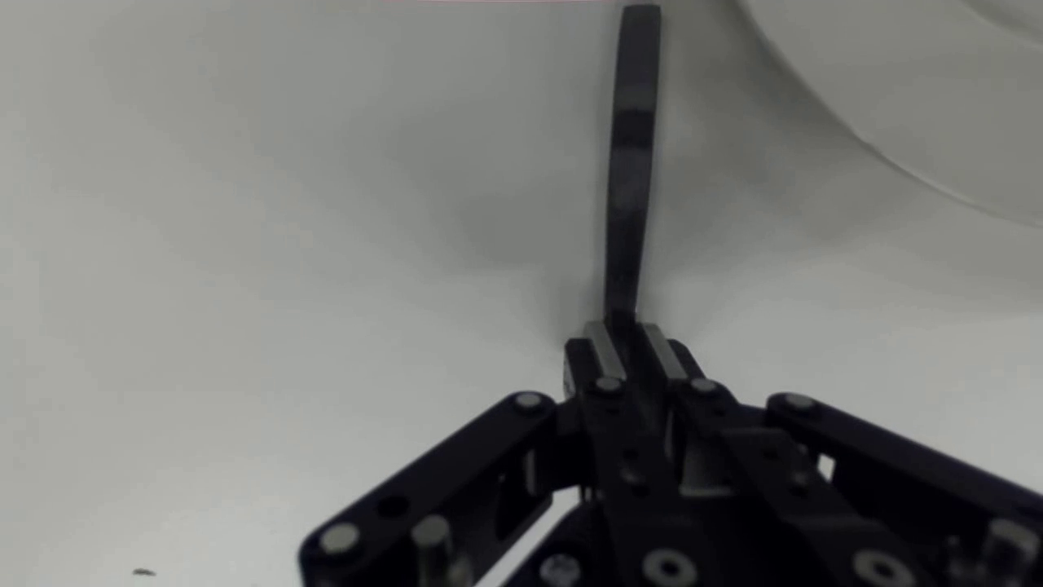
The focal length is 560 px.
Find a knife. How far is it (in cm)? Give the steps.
Pixel: (631, 163)
Edge pixels: (607, 163), (652, 167)
Span in pixels = √((652 − 607)² + (167 − 163)²) = 45 px
Real span ≈ 1.2 cm
Distance from the camera = focal length × real span ÷ span in pixels = 560 × 1.2 ÷ 45 = 14.9 cm
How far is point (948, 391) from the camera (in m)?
0.171
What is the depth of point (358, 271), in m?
0.166
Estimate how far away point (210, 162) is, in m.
0.158
